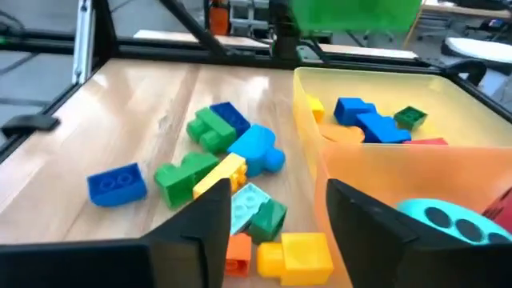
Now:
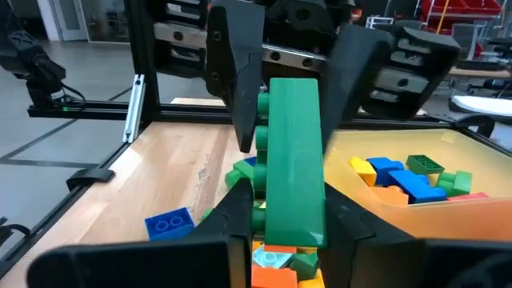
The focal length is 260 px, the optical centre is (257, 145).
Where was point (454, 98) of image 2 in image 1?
[448, 39]
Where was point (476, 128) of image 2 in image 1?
[466, 75]
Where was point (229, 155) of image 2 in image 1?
[195, 101]
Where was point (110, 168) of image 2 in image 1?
[54, 114]
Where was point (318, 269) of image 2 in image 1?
[279, 231]
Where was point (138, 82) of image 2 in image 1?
[84, 8]
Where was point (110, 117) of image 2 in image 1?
[59, 51]
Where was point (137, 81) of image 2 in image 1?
[82, 6]
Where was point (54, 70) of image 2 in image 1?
out of view
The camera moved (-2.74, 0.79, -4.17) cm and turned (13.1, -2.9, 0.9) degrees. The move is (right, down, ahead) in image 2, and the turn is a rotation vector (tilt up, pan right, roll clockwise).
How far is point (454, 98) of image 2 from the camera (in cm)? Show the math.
In image 1: (448, 39)
Lens distortion: small
Corrected for the turn = (448, 39) rotated by (-13.1, 2.9, -0.9) degrees = (454, 98)
Shift in x = 454 - 454 = 0 px, too small to triangulate
Depth by eye ~ 180.0 cm
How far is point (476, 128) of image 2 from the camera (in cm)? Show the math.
In image 1: (466, 75)
Lens distortion: small
Corrected for the turn = (466, 75) rotated by (-13.1, 2.9, -0.9) degrees = (480, 131)
Shift in x = 480 - 476 = 4 px, too small to triangulate
Depth by eye ~ 61.5 cm
